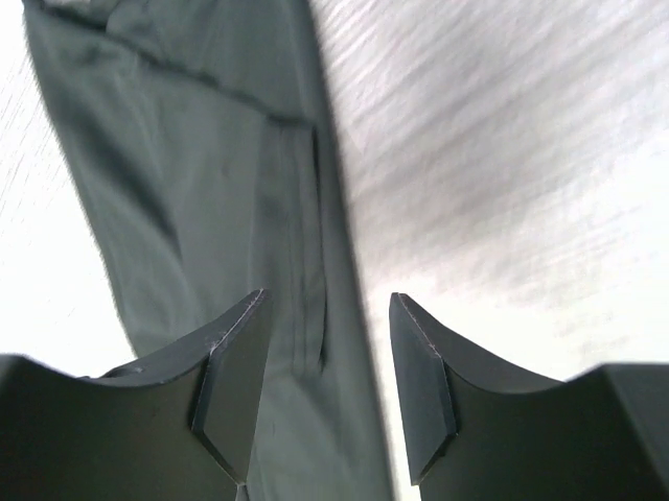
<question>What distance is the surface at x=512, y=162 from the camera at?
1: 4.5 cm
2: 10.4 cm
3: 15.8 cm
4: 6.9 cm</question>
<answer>3: 15.8 cm</answer>
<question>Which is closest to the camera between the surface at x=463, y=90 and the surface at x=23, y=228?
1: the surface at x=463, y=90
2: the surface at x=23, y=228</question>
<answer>1: the surface at x=463, y=90</answer>
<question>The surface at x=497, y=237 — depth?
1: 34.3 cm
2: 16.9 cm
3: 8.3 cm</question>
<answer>2: 16.9 cm</answer>
